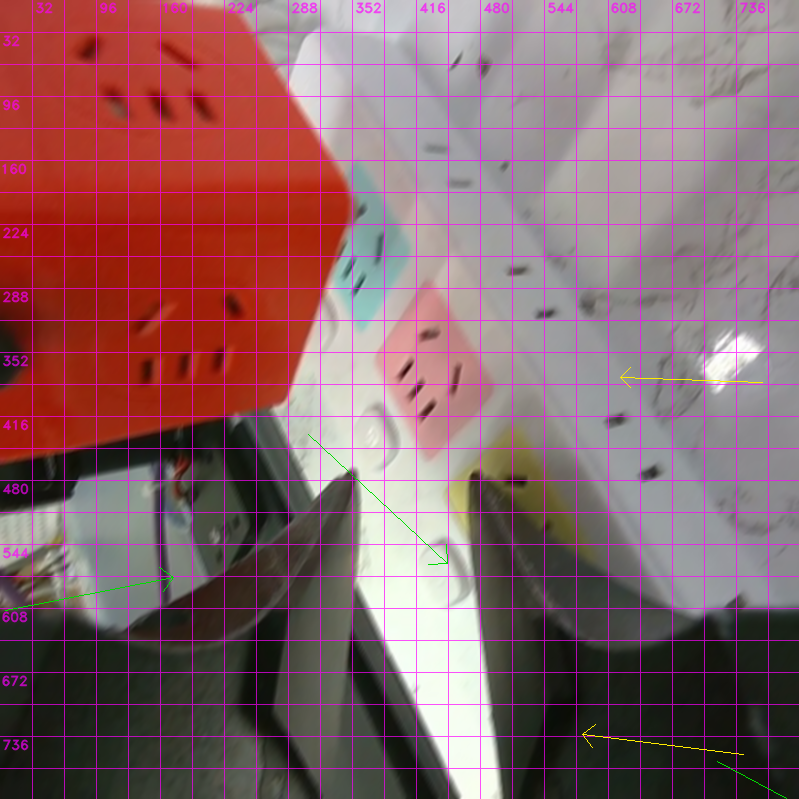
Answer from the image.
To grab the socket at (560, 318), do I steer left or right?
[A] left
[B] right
B
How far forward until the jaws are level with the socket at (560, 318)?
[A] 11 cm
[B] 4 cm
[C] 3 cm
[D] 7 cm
C
